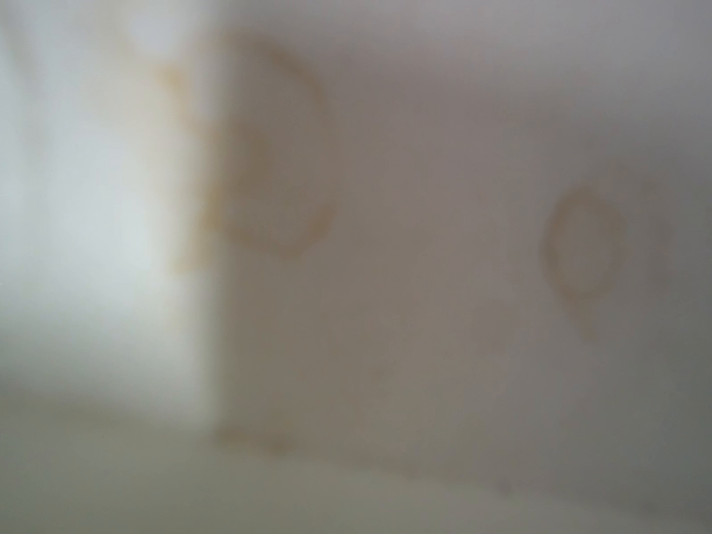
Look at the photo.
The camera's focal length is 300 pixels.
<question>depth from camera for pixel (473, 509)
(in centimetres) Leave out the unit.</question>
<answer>3.5</answer>
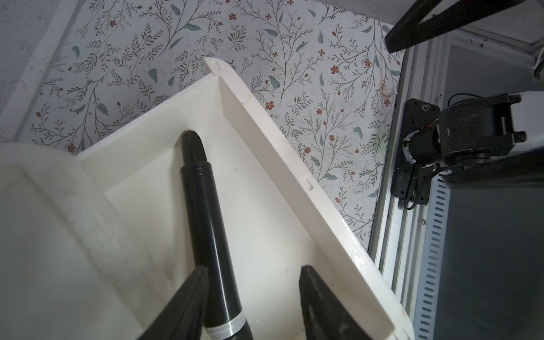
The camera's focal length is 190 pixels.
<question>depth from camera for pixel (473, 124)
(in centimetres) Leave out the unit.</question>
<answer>27.3</answer>
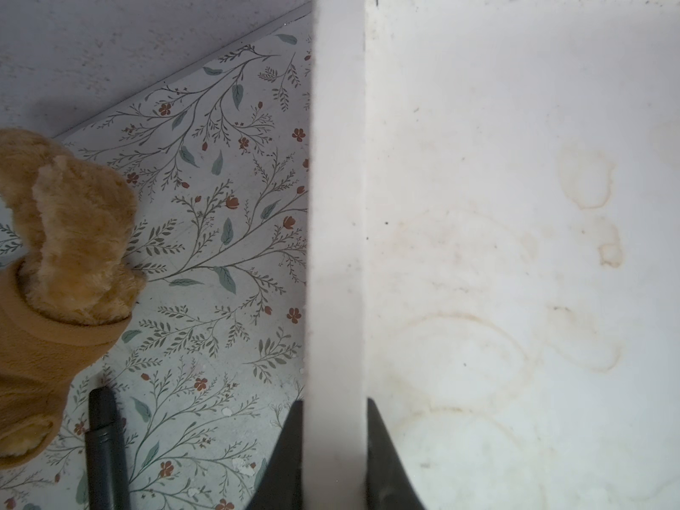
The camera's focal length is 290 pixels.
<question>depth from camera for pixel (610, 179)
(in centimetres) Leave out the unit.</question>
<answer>11.0</answer>
